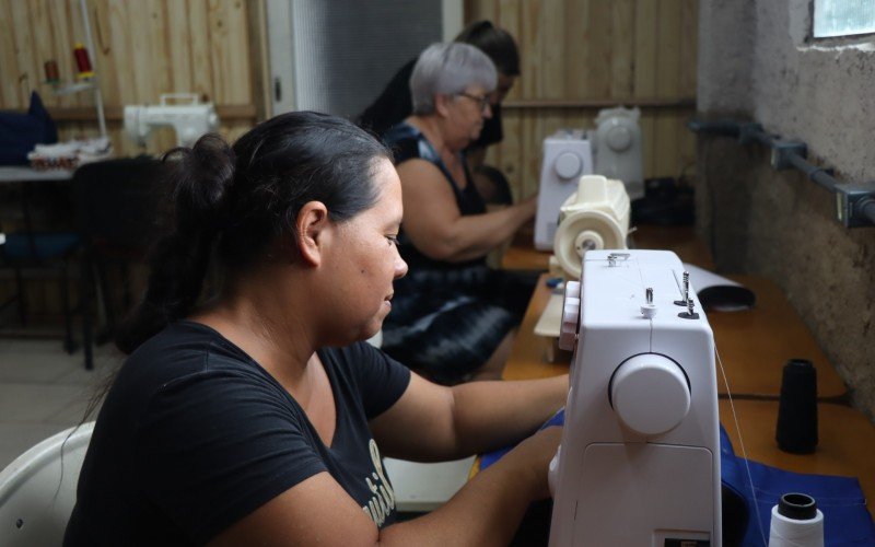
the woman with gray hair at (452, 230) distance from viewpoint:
301 centimeters
